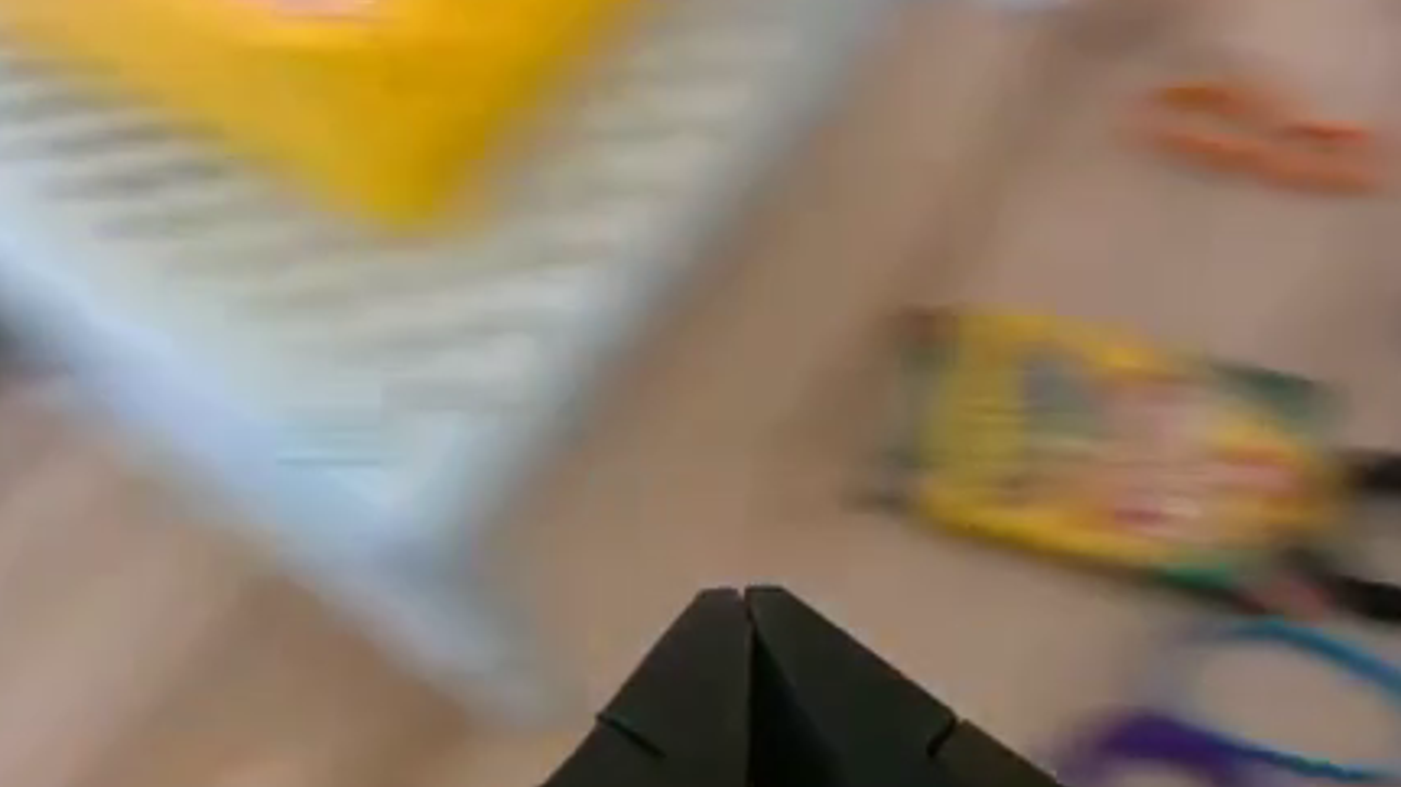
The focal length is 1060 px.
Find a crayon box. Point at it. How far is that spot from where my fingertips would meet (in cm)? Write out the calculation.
Where the fingertips would meet: at (747, 627), depth ≈ 11.0 cm
Crayon box: at (1113, 450), depth ≈ 29.1 cm
Forward = object depth − fingertip depth = 29.1 − 11.0 = 18.1 cm
Right of the fingertips ≈ 11.8 cm
Down from the fingertips ≈ -1.7 cm
Straight-line distance = √(forward² + right² + down²) = √(18.1² + 11.8² + (-1.7)²) = 21.7 cm
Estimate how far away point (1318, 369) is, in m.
0.31
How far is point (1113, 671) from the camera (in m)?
0.28
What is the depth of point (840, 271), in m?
0.34
